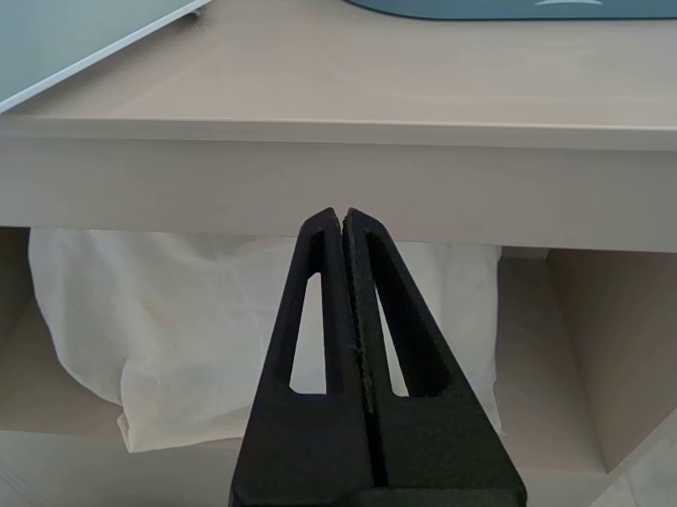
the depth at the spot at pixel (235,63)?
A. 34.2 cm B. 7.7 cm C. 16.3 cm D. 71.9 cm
A.
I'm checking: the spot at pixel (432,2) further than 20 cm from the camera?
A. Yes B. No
A.
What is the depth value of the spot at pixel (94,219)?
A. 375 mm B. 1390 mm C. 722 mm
A.
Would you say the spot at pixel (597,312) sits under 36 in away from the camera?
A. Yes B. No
A.
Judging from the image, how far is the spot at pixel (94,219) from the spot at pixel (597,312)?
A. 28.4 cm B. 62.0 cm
B.
